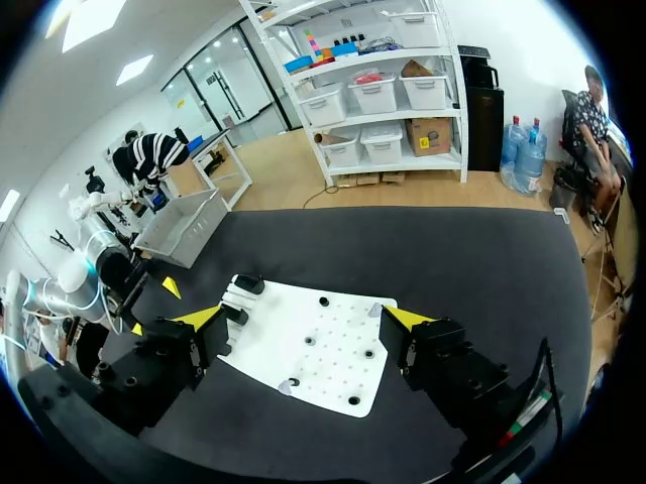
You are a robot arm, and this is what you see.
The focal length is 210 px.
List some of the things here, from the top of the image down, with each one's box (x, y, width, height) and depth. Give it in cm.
white storage bin: [348, 74, 49, 40], 106.4 cm
white storage bin: [400, 76, 48, 34], 92.8 cm
white storage bin: [299, 83, 47, 44], 121.3 cm
white metal shelf: [311, 98, 149, 33], 109.5 cm
cardboard box: [406, 118, 46, 39], 124.6 cm
white storage bin: [360, 122, 43, 43], 133.8 cm
white storage bin: [322, 128, 41, 39], 152.8 cm
white metal shelf: [328, 139, 133, 37], 125.6 cm
cardboard box: [382, 171, 24, 13], 152.1 cm
cardboard box: [357, 172, 24, 14], 165.6 cm
gray plastic crate: [133, 189, 95, 79], 65.2 cm

